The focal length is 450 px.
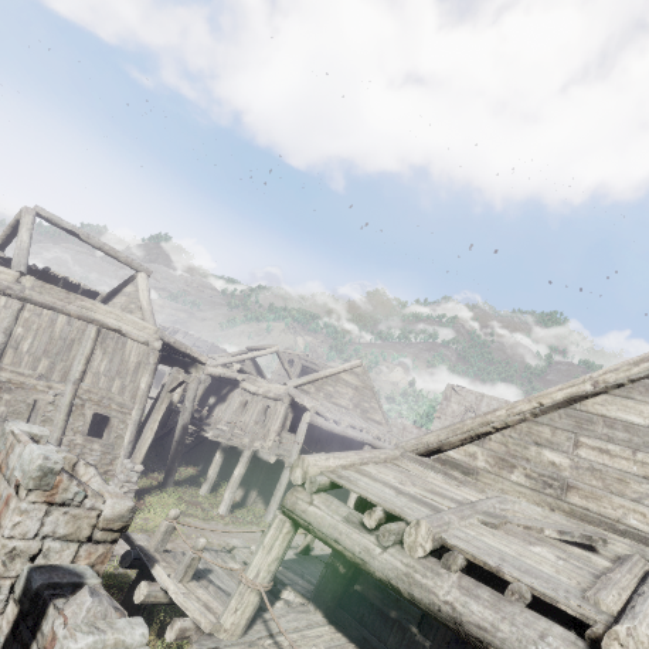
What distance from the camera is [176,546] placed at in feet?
43.5

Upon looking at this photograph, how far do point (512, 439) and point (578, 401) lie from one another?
4.07 ft

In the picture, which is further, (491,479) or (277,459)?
(277,459)

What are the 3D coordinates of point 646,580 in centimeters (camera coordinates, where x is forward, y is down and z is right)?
(448, 283, 355)

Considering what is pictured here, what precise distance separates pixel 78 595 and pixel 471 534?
4.45m

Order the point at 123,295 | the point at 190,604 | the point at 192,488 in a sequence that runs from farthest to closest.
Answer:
the point at 123,295 → the point at 192,488 → the point at 190,604

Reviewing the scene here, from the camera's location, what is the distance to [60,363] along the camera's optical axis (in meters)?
16.6

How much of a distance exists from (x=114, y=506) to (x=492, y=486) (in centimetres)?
567

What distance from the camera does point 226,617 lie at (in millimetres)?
6327

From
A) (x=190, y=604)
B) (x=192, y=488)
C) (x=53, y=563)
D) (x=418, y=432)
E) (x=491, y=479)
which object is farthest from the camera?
(x=418, y=432)

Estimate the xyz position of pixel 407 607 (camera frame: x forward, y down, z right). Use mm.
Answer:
(6841, 4531, 1337)

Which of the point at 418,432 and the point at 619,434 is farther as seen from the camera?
the point at 418,432

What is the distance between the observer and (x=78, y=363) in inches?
662

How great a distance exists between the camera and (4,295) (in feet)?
51.0

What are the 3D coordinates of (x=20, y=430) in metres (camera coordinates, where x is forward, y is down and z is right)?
(6.33, 1.43, -3.95)

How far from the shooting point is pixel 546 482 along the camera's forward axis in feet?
21.8

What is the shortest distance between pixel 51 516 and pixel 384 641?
5.18 metres

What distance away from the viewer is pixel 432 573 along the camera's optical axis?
487cm

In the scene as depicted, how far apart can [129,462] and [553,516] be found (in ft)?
46.7

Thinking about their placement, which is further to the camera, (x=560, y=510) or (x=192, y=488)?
(x=192, y=488)

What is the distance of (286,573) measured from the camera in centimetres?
888

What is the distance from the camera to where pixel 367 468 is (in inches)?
288

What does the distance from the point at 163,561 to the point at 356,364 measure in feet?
62.2
